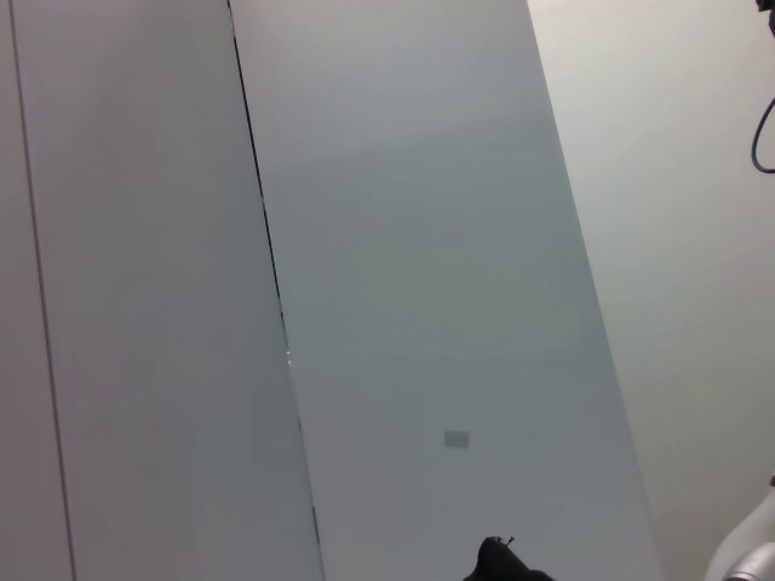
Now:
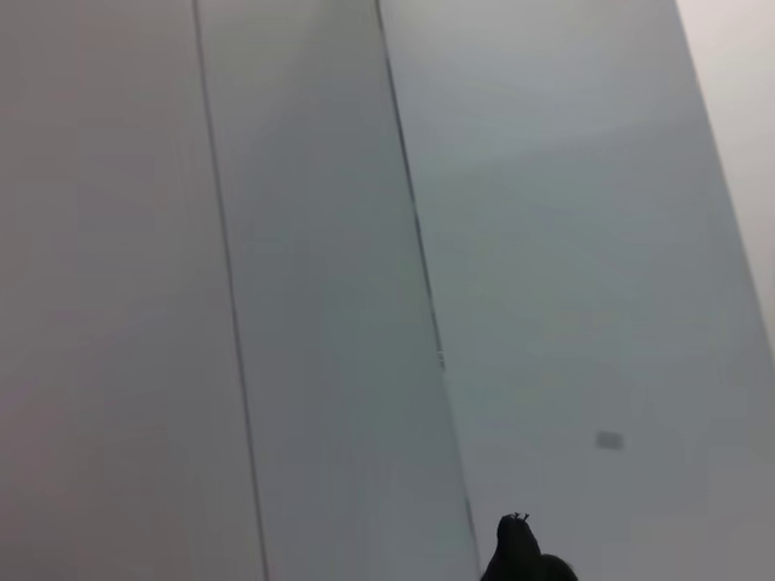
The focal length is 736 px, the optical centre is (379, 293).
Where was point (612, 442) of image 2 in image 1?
[460, 441]
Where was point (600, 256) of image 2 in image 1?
[450, 253]
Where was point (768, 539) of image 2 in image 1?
[607, 533]
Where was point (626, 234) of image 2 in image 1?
[475, 232]
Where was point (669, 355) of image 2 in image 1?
[515, 353]
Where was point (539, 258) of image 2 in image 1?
[391, 255]
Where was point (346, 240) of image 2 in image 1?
[184, 230]
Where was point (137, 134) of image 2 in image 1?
out of view
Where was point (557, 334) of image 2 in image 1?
[408, 333]
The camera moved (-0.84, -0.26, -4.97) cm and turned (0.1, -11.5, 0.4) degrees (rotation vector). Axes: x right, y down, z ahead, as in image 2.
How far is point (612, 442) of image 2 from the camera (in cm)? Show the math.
Same point in image 1: (460, 441)
Lens distortion: small
With the camera's turn undone = (460, 441) rotated by (-0.1, 11.5, -0.4) degrees = (616, 448)
Disparity in y = 448 − 442 = 6 px, too small to triangulate
Estimated depth ≈ 88.6 cm
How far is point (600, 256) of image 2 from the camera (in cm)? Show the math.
Same point in image 1: (450, 253)
Lens distortion: small
With the camera's turn undone = (450, 253) rotated by (-0.1, 11.5, -0.4) degrees = (604, 252)
Disparity in x = 604 − 600 = 4 px, too small to triangulate
Estimated depth ≈ 92.1 cm
